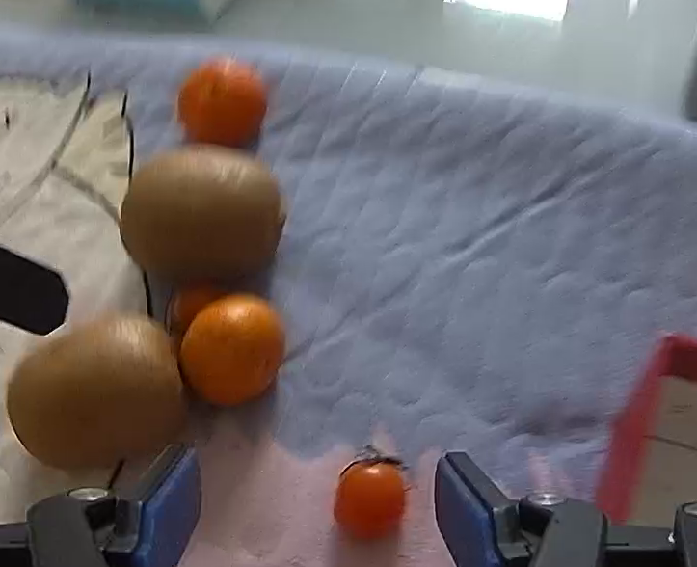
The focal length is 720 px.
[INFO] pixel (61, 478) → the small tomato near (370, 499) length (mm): 120
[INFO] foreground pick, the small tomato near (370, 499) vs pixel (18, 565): pixel (18, 565)
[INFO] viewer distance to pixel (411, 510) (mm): 236
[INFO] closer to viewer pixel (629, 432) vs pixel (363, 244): pixel (629, 432)
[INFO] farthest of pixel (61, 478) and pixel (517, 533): pixel (61, 478)
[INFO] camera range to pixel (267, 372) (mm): 252
